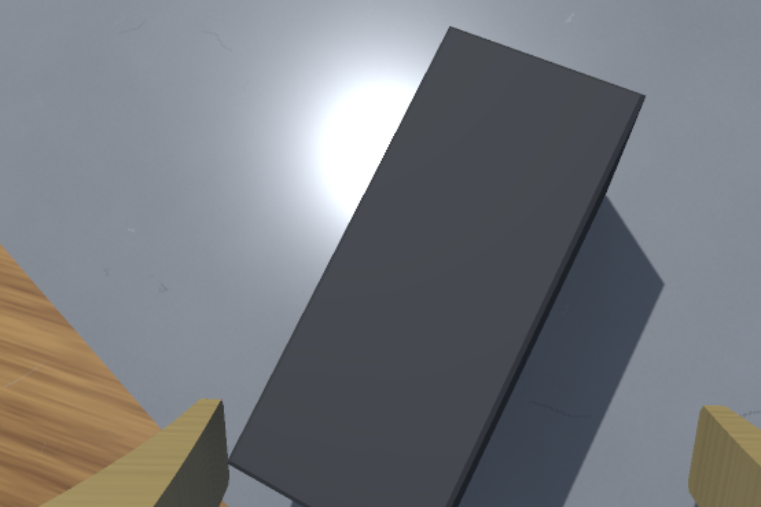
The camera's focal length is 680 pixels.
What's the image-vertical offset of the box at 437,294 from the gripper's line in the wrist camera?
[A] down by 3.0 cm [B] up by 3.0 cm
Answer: [B] up by 3.0 cm
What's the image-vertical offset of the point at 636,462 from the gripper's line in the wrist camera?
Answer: down by 1.3 cm
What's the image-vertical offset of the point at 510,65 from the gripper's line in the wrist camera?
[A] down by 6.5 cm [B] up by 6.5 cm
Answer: [B] up by 6.5 cm
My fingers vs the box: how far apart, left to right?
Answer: left by 0.5 cm
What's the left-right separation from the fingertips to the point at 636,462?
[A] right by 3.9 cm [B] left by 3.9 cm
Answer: [A] right by 3.9 cm
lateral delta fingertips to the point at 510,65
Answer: right by 0.7 cm
